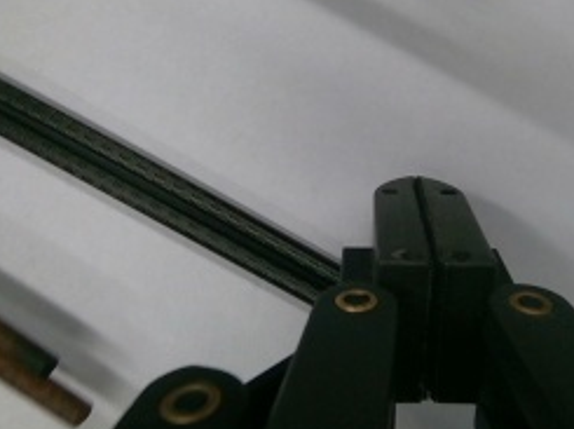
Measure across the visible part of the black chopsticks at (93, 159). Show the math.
Physical span ≈ 1.1 cm
Edges: (83, 179), (106, 135)
Apparent span = √((106 − 83)² + (179 − 135)²) = 50 px
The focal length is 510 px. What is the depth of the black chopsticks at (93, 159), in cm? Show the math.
Depth = focal length × physical span / apparent span = 510 × 1.1 / 50 = 11.2 cm
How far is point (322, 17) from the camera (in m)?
0.127
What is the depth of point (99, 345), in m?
0.105
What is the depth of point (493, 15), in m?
0.126
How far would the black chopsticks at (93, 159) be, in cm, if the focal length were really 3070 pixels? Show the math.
Depth = focal length × physical span / apparent span = 3070 × 1.1 / 50 = 67.5 cm
